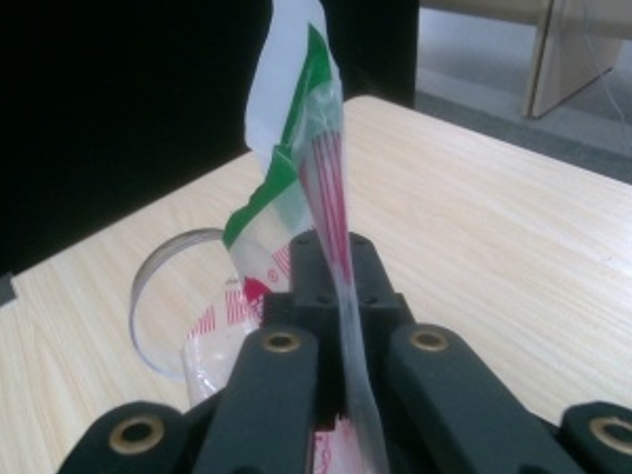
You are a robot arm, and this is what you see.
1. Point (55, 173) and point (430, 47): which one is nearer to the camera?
point (55, 173)
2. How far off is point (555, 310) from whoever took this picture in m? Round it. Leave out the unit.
0.37
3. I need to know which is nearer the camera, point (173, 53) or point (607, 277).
point (607, 277)
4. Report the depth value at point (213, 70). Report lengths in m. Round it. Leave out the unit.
1.20
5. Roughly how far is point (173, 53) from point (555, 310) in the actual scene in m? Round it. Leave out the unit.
1.07
